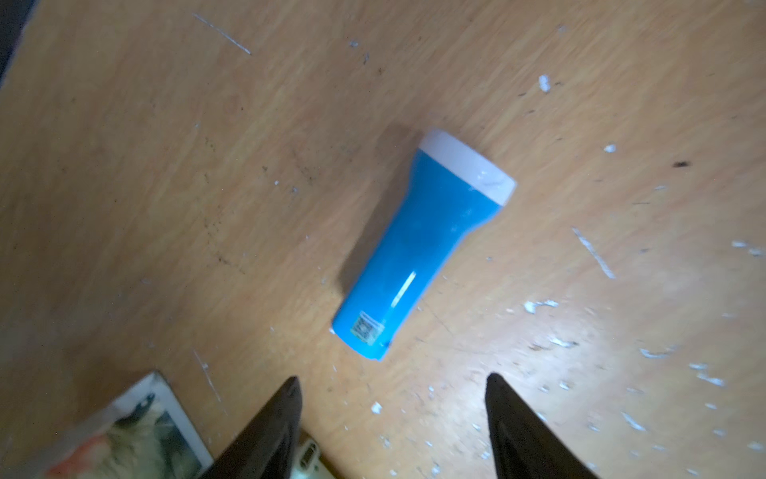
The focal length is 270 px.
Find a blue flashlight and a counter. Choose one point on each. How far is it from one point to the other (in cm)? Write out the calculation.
Blue flashlight: at (418, 248), depth ~ 12.7 cm
Counter: at (166, 166), depth ~ 19.5 cm
Offset in the image plane ~ 18.3 cm
Depth offset = 19.5 - 12.7 = 6.8 cm
Total distance = sqrt(offset in the image plane**2 + depth offset**2) = sqrt(18.3**2 + 6.8**2) = 19.5 cm
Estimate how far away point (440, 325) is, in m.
0.163
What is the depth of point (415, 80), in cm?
15.1
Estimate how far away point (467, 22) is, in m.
0.142
